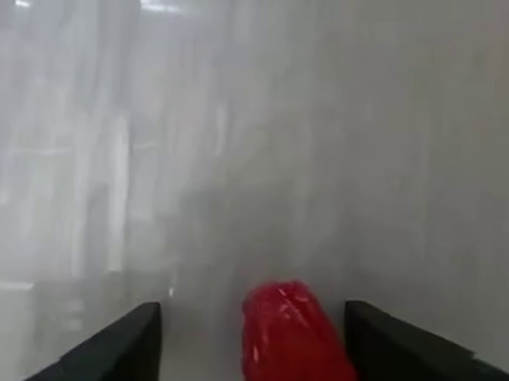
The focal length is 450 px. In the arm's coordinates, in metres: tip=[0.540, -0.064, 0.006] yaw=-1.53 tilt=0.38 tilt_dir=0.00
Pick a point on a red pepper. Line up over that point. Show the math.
Red pepper: at (301, 380)
Where the gripper would land: (253, 330)
Gap right in the picture ≈ 0.007 m
Gap up in the picture ≈ -0.007 m
Picture right, in the arm's axes = (cos(yaw), sin(yaw)) = (cos(-1.53), sin(-1.53)) = (0.041, -0.999)
Picture up, in the arm's axes = (-sin(yaw), cos(yaw)) = (0.999, 0.041)
Move = gap right × picture right + gap up × picture up = 0.007 × (0.041, -0.999) + (-0.007) × (0.999, 0.041) = (-0.007, -0.007) m
Target = tip + move = (0.540, -0.064) + (-0.007, -0.007) = (0.533, -0.071) m
Distance to move = √((-0.007)² + (-0.007)²) = 0.010 m
Lined up before the move (within 0.02 m)? 0.010 < 0.02, so yes
